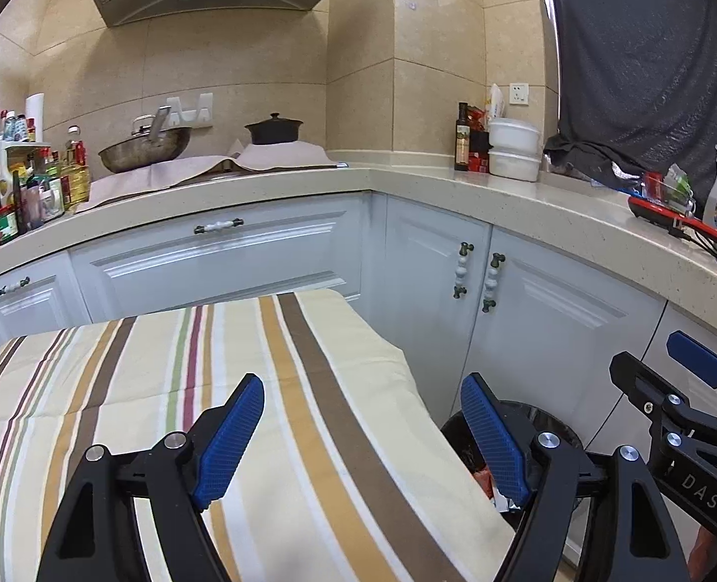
Question: Are the camera and the bin at (x=553, y=420) separated by more than 34 centimetres? Return JSON.
Answer: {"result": true}

Question: Work out how far the bin at (x=553, y=420) is from the striped tablecloth at (x=162, y=375). (in centimeters) Return JSON.
Answer: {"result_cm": 62.0}

Question: Which of the striped tablecloth at (x=162, y=375) and the point at (x=372, y=160) is at the front, depth-wise? Return JSON.
Answer: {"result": "striped tablecloth at (x=162, y=375)"}

